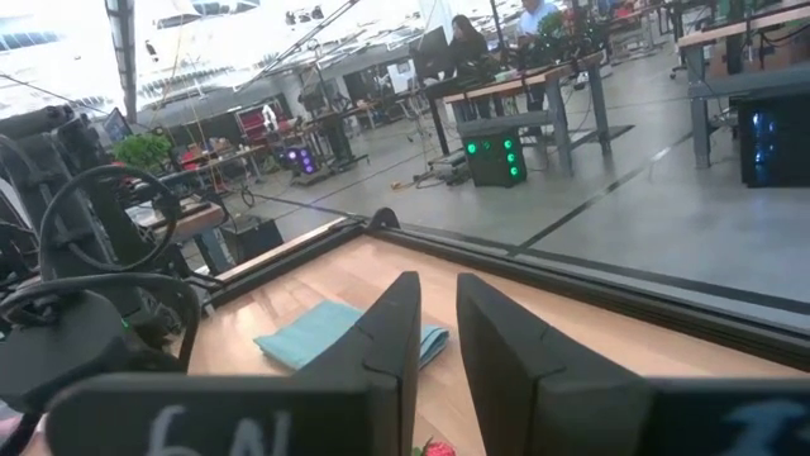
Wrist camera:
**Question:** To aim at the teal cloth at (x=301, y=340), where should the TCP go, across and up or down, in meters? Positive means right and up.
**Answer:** -0.131, -0.242

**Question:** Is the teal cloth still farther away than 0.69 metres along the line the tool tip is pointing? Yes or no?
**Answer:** No.

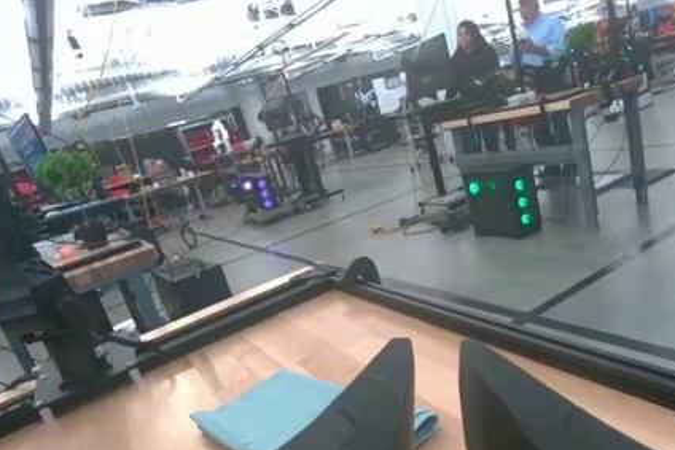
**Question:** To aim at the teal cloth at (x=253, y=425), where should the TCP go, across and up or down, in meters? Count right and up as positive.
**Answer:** -0.136, -0.232

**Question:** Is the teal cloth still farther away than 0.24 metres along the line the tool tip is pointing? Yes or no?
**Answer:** Yes.

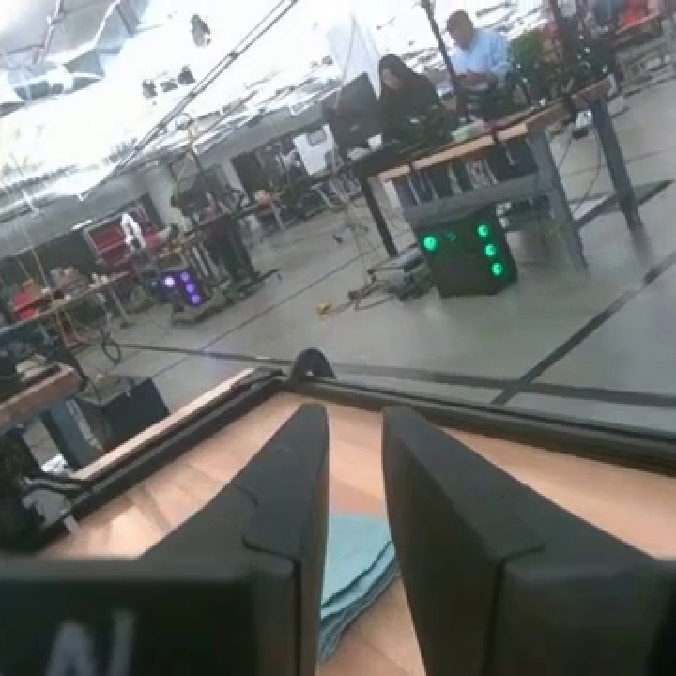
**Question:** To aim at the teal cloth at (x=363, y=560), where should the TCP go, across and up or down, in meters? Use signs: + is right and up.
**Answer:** +0.028, -0.218

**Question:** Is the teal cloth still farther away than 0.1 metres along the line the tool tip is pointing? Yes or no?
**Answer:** Yes.

